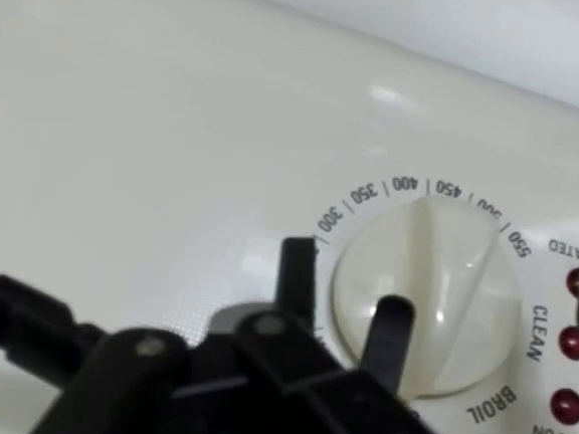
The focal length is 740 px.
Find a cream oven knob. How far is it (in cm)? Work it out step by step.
Location: (479, 297)
Edge pixels: (393, 206), (453, 394)
Span in the image = √((453 - 393)² + (394 - 206)²) = 197 px
Real span ≈ 5.2 cm
Depth = focal length · real span / span in the image = 740 · 5.2 / 197 = 19.5 cm
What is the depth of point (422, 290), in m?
0.193
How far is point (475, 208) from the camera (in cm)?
21.1
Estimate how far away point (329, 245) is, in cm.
20.0
